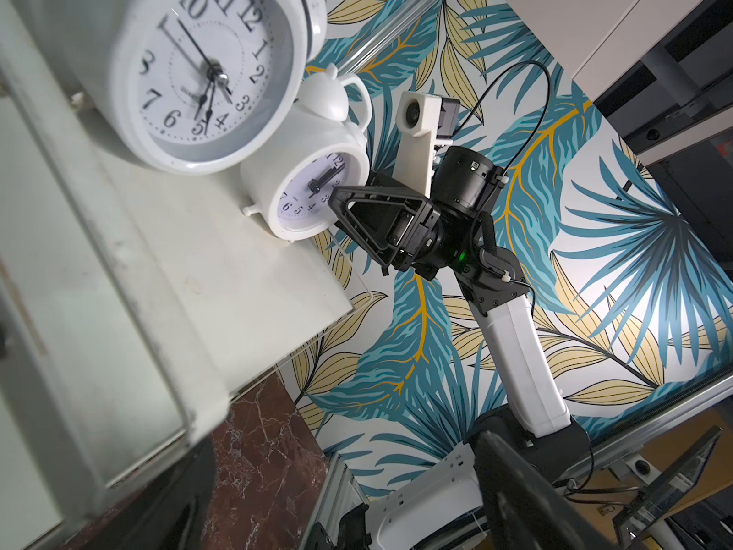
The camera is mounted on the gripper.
[INFO] fingertip distance (the white clock at pixel (188, 71)) (meters): 0.132
